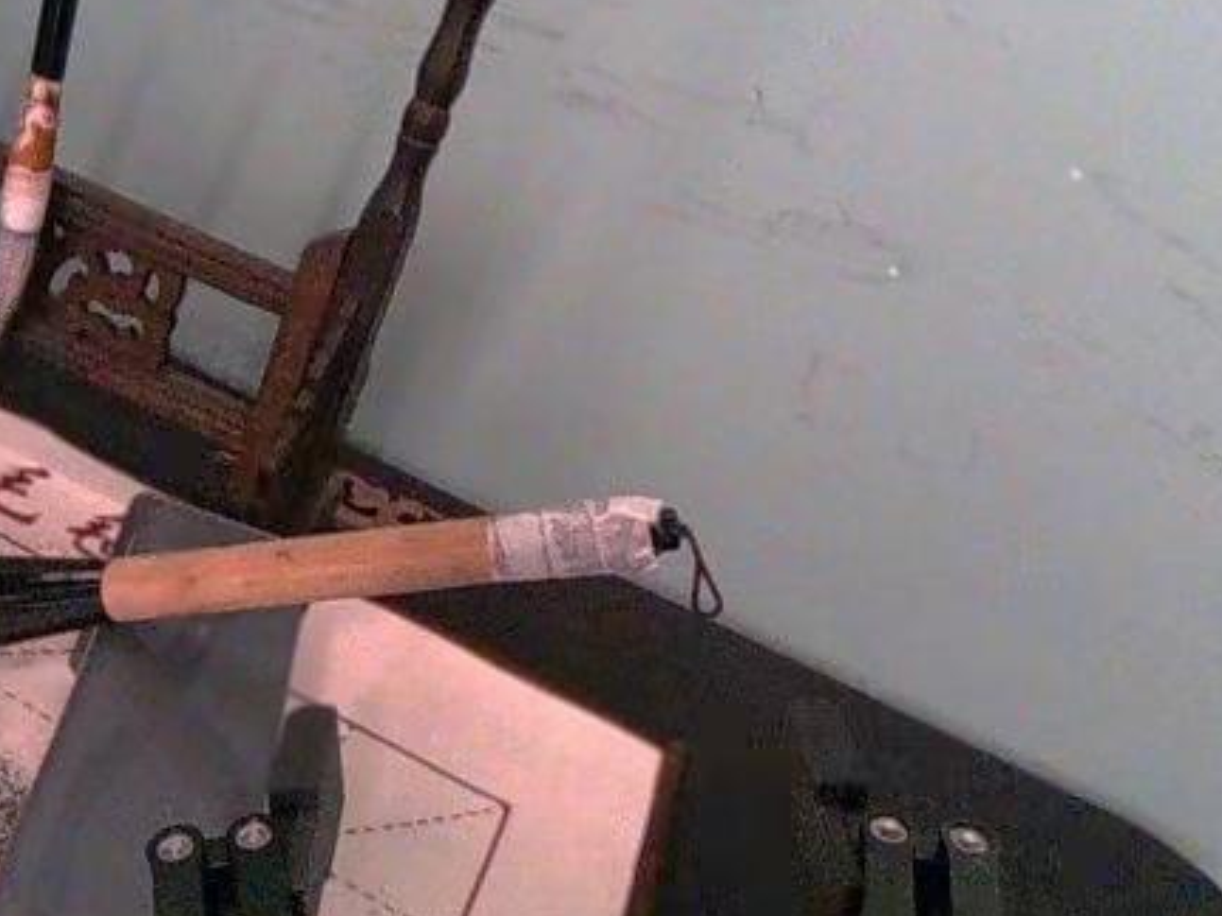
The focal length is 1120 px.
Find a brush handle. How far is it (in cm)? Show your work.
Location: (605, 534)
Edge pixels: (104, 588), (657, 532)
Span in pixels = √((657 - 104)² + (588 - 532)²) = 556 px
True span ≈ 11.2 cm
Distance = focal length · true span / span in pixels = 1120 · 11.2 / 556 = 22.6 cm
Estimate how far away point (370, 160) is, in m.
0.42
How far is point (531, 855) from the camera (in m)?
0.31
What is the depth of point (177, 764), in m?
0.21
